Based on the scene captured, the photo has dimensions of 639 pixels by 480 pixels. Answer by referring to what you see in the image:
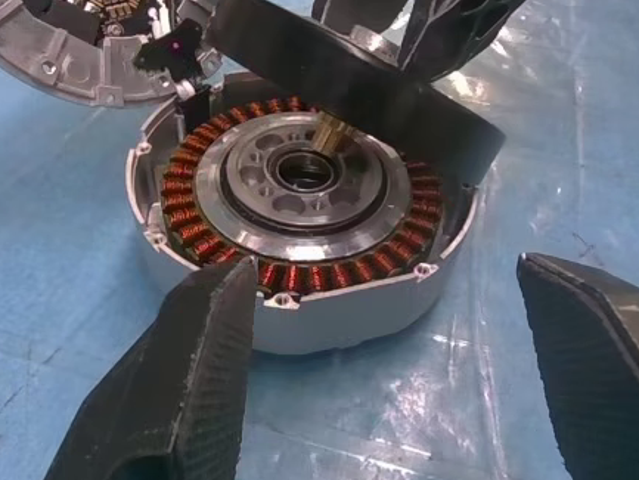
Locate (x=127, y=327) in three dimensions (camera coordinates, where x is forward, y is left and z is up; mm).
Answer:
(150, 50, -23)

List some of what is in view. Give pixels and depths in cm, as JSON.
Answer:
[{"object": "motor housing", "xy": [303, 219], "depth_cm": 13.9}]

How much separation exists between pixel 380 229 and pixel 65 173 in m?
0.107

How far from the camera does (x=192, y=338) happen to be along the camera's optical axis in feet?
0.242

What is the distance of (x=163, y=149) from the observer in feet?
0.534

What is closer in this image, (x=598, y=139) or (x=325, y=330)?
(x=325, y=330)

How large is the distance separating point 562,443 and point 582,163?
139mm

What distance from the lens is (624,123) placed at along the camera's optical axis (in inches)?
8.55

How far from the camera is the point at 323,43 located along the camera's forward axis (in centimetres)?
11.3

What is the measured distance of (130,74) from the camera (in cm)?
15.5

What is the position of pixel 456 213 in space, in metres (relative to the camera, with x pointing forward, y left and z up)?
(0.152, -0.036, 0.007)

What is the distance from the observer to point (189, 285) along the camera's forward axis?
0.086 meters

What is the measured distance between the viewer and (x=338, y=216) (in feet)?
0.462

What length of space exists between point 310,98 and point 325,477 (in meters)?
0.083

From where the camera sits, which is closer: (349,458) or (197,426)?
(197,426)

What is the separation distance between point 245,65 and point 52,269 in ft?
0.271

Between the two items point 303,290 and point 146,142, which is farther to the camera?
point 146,142

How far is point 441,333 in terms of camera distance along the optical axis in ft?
0.508
